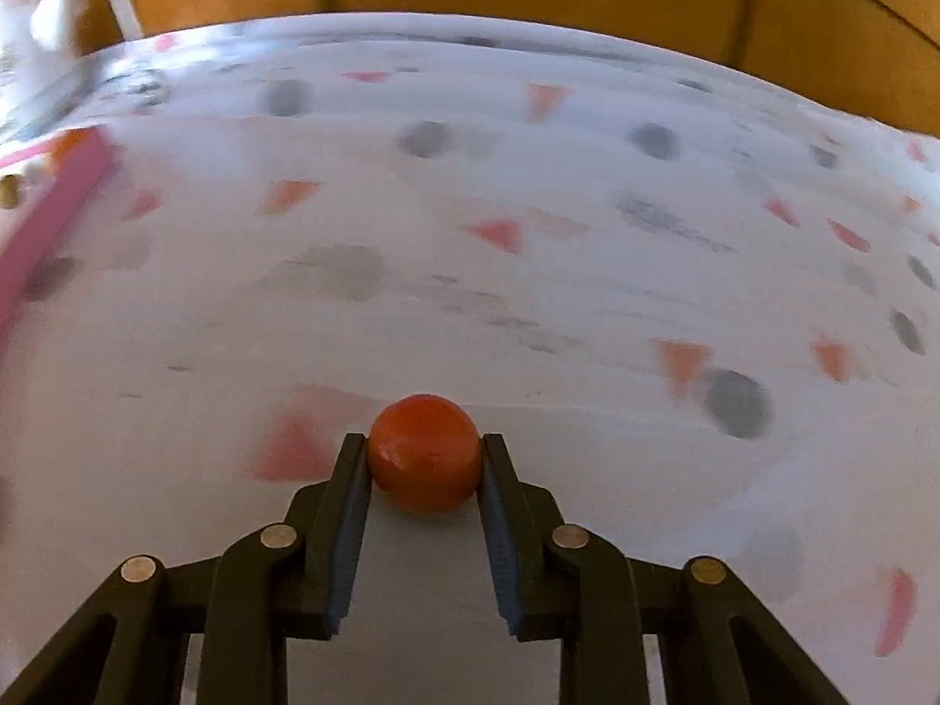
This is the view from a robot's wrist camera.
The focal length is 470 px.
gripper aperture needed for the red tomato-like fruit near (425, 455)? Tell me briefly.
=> Approximately 2.7 centimetres.
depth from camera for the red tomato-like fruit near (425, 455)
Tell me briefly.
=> Depth: 10.5 centimetres.
